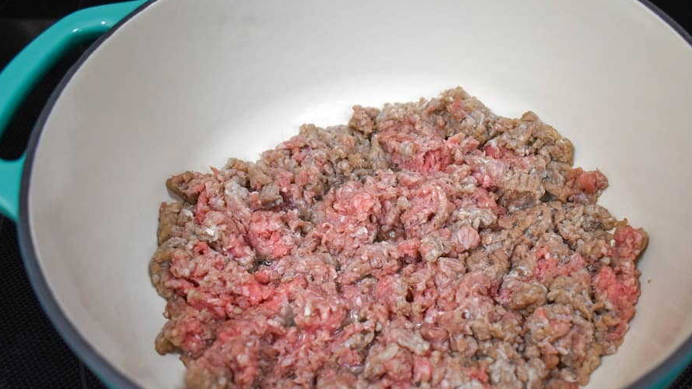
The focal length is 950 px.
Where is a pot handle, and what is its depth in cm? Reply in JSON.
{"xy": [8, 99], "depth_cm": 38.8}
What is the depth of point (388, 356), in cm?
38.5
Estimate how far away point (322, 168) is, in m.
0.47
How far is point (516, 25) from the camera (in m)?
0.48
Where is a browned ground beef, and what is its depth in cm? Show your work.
Pixel: (395, 281)
Endpoints: (165, 295), (636, 258)
Size in pixels = √((636 - 165)² + (295 - 258)²) = 472 px
True size ≈ 20.6 cm
Distance = focal length · true size / size in pixels = 950 · 20.6 / 472 = 41.5 cm
